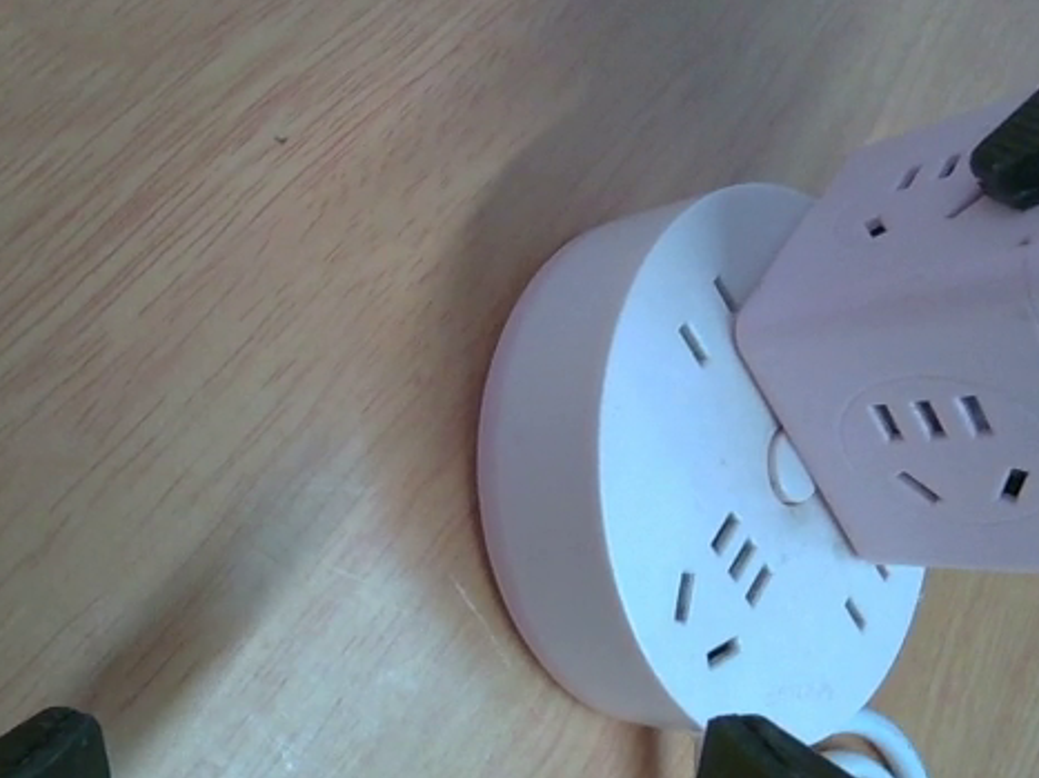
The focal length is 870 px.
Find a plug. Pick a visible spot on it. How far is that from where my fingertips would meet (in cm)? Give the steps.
Where the fingertips would meet: pixel (403, 759), depth ~ 9.5 cm
Plug: pixel (926, 345), depth ~ 12.3 cm
Ahead = object depth - fingertip depth = 12.3 - 9.5 = 2.8 cm
Right of the fingertips ~ 7.5 cm
Down from the fingertips ~ -4.9 cm
Distance = sqrt(ahead**2 + right**2 + down**2) = sqrt(2.8**2 + 7.5**2 + (-4.9)**2) = 9.4 cm
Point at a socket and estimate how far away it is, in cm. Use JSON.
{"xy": [679, 579], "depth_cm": 13.7}
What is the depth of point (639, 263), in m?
0.135
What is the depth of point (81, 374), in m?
0.115
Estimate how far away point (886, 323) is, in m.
0.124
